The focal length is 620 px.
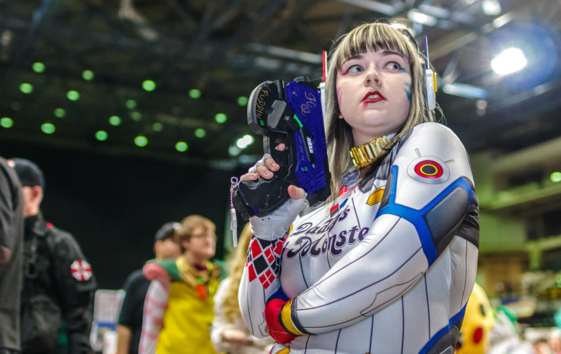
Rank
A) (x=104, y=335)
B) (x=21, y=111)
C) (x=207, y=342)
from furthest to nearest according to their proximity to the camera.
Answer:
(x=21, y=111), (x=104, y=335), (x=207, y=342)

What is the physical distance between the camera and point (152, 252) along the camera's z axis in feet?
46.4

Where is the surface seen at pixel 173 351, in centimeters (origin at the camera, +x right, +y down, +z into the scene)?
(-71, 115, 406)

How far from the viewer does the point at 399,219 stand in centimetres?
117

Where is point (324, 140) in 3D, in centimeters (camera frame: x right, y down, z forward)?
(10, -8, 140)

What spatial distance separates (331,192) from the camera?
1.44m

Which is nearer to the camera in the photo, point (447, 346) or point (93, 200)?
point (447, 346)

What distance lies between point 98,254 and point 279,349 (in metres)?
12.9

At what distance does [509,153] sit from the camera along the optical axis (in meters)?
16.6

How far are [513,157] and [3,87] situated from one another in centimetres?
1231

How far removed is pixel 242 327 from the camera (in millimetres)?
3333

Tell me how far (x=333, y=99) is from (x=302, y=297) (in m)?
0.54

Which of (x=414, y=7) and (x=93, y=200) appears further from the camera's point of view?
(x=93, y=200)

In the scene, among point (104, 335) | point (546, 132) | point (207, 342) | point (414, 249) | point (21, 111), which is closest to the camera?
point (414, 249)

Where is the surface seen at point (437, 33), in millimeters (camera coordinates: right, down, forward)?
(2548, -2327, 9995)

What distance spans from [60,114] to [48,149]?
1.07 meters

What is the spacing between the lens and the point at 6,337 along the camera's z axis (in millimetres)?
2042

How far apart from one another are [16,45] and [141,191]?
4.95 metres

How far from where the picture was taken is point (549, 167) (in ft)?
51.5

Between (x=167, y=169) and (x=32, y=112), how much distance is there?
136 inches

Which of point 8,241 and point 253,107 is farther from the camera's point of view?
point 8,241

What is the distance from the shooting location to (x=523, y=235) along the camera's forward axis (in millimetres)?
18150

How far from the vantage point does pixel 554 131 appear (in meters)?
15.1
